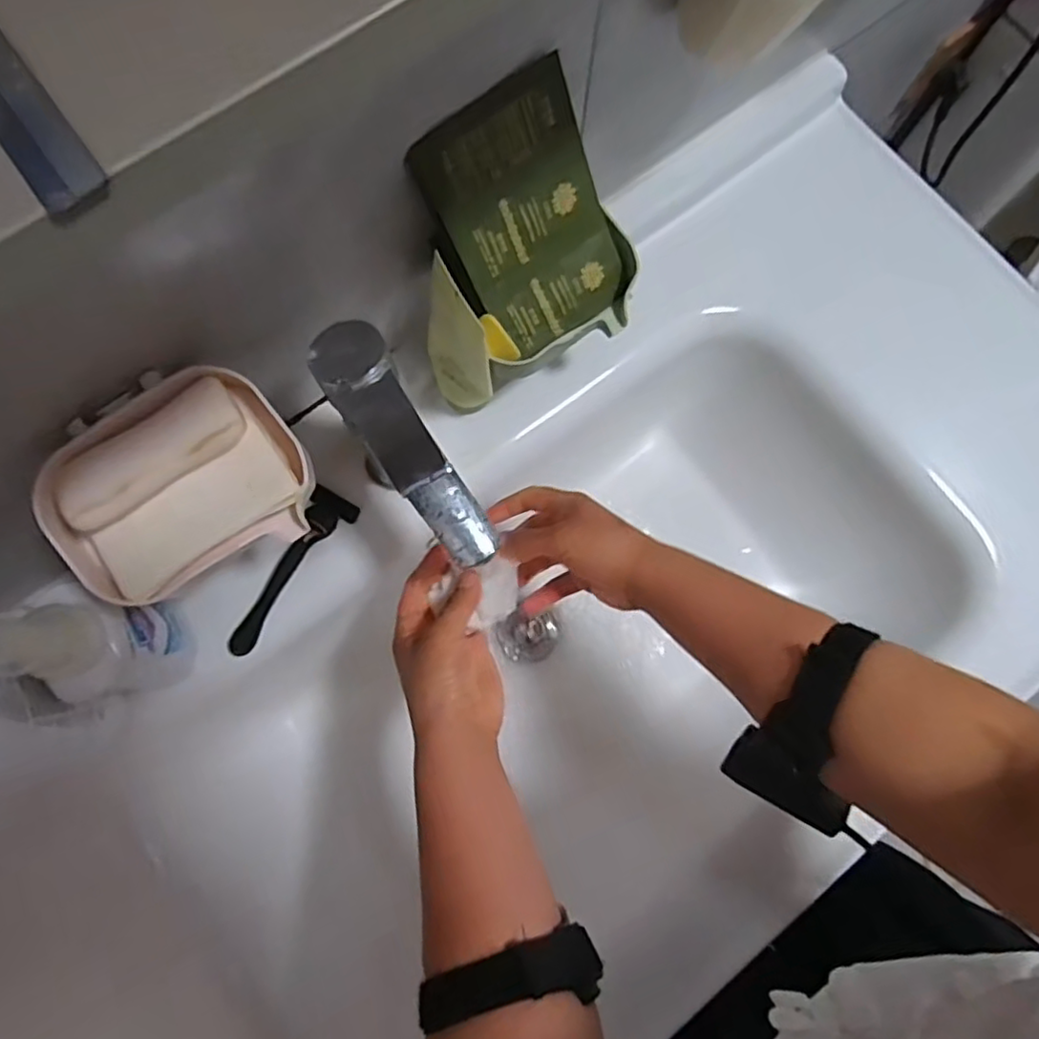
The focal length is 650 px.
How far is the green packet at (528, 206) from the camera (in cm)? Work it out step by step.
Opposite edges: (477, 97), (566, 334)
True size parallel to the image plane ≈ 15.5 cm
Apparent size = √((566 − 477)² + (334 − 97)²) = 253 px
Distance = focal length × true size ÷ apparent size = 650 × 15.5 ÷ 253 = 39.8 cm
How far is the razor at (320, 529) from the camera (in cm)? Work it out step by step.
Opposite edges: (335, 492), (240, 657)
True size parallel to the image plane ≈ 14.3 cm
Apparent size = √((335 − 240)² + (657 − 492)²) = 190 px
Distance = focal length × true size ÷ apparent size = 650 × 14.3 ÷ 190 = 48.9 cm
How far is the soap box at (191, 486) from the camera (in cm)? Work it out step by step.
Opposite edges: (61, 558), (285, 423)
True size parallel to the image plane ≈ 14.3 cm
Apparent size = √((285 − 61)² + (558 − 423)²) = 262 px
Distance = focal length × true size ÷ apparent size = 650 × 14.3 ÷ 262 = 35.5 cm
